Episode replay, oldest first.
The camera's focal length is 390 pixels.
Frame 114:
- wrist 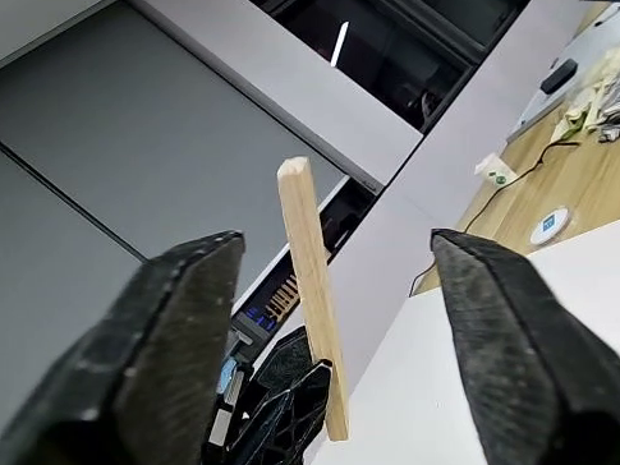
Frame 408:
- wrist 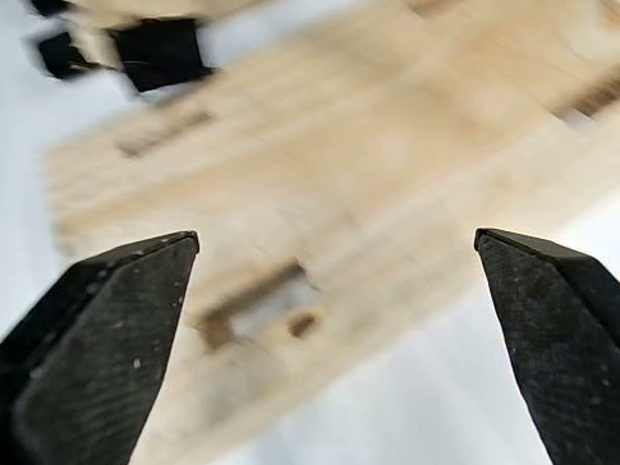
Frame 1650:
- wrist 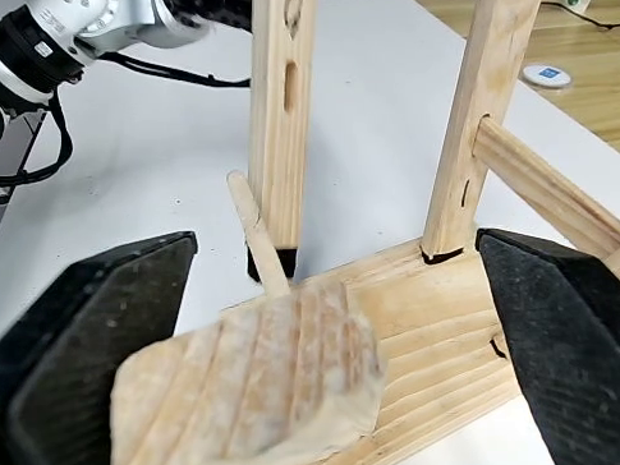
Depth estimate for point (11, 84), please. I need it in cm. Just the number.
30
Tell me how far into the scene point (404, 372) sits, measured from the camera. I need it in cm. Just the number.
27
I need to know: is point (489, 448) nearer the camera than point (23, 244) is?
Yep.
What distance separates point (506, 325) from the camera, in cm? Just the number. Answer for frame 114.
6
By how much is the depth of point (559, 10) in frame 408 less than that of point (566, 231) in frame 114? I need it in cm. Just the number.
34
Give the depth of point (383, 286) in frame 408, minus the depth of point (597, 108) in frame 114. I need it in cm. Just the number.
-55
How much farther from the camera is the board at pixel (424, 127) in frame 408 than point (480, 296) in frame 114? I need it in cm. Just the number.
11
